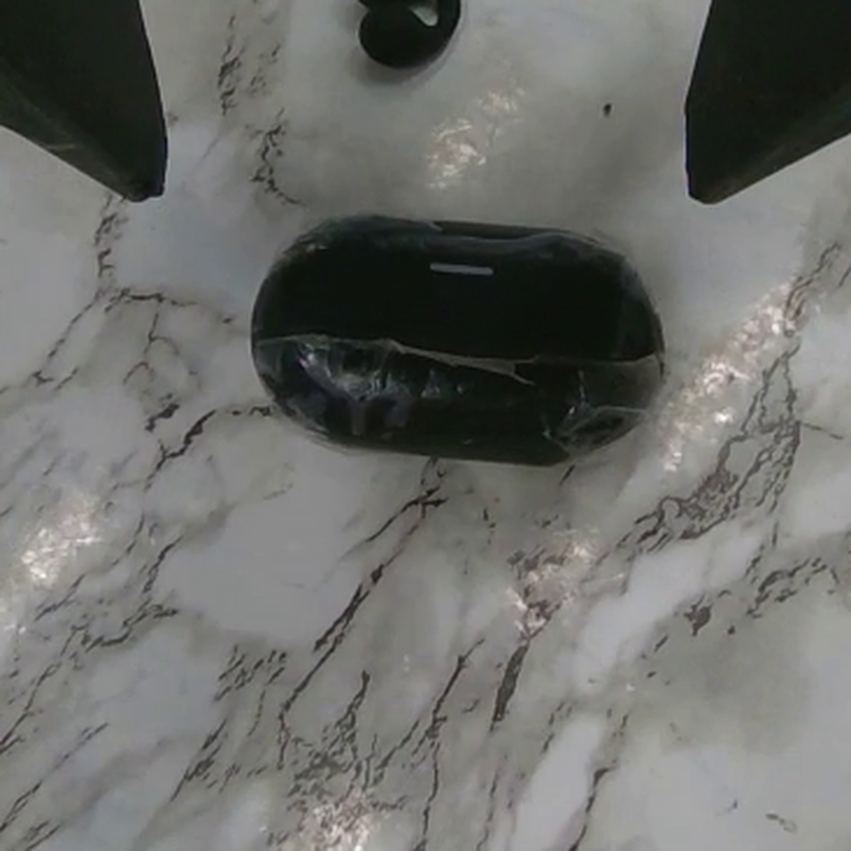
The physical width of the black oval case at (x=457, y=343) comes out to 3.7 cm.
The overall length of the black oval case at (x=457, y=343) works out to 6.5 cm.
